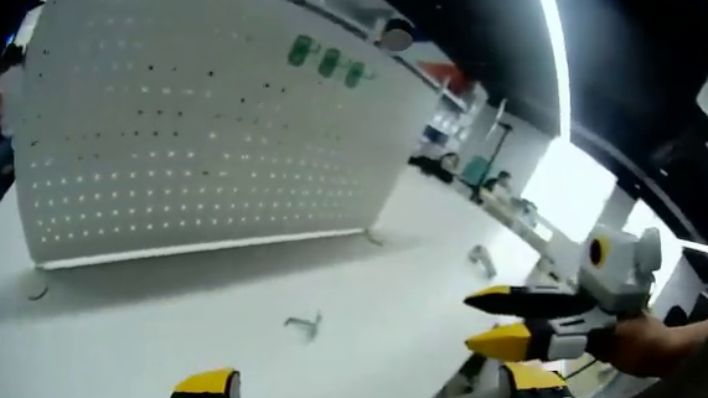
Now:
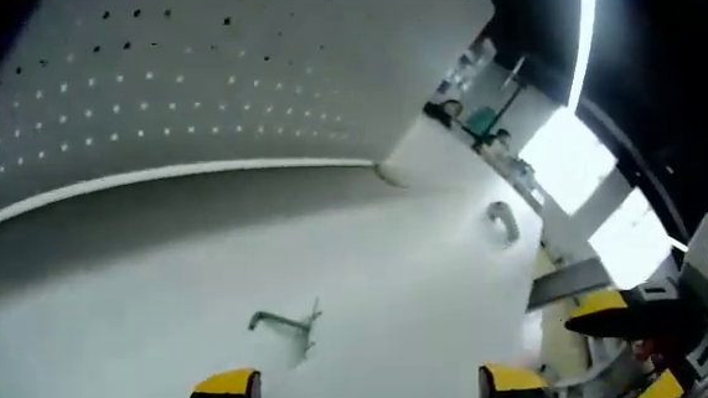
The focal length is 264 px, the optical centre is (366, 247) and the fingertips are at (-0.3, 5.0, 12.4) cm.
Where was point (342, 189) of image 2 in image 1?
[335, 252]
